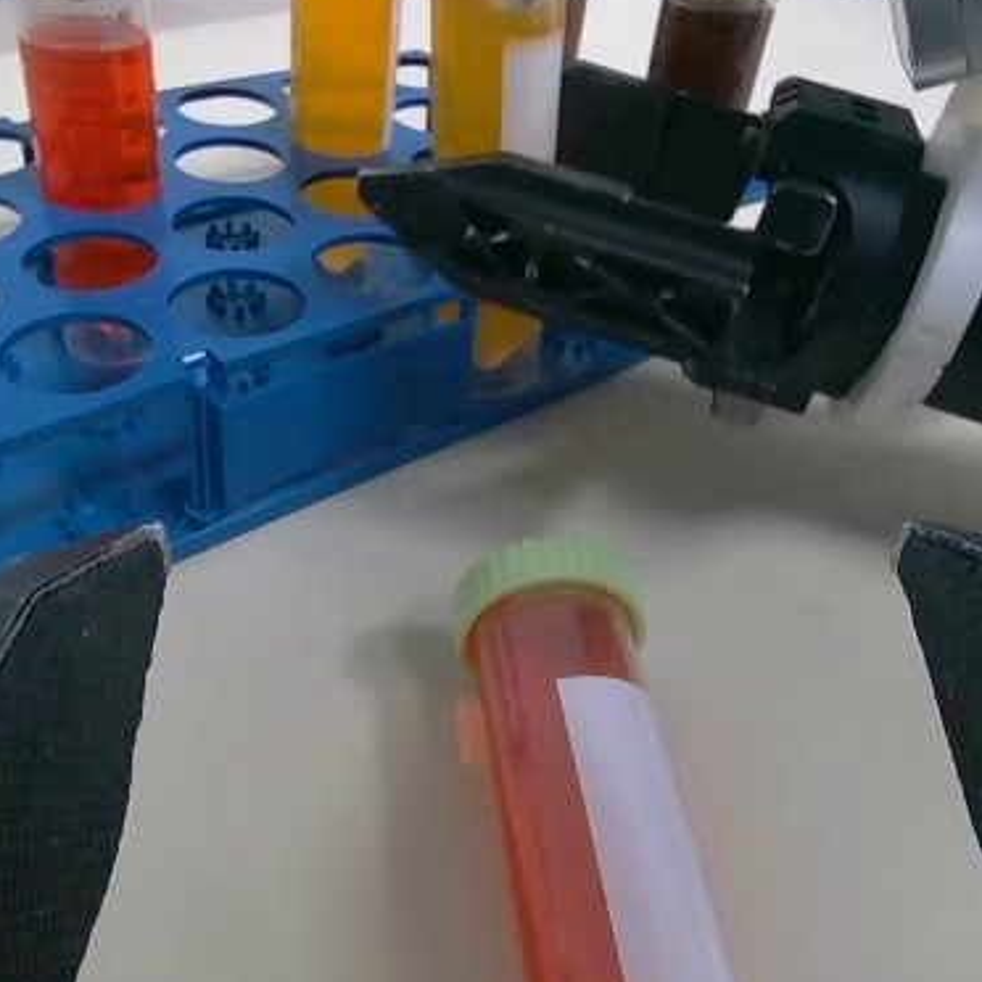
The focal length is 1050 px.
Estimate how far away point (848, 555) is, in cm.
24.1
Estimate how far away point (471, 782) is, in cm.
18.8
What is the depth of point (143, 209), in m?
0.248
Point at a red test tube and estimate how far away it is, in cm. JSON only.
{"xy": [624, 954], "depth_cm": 14.2}
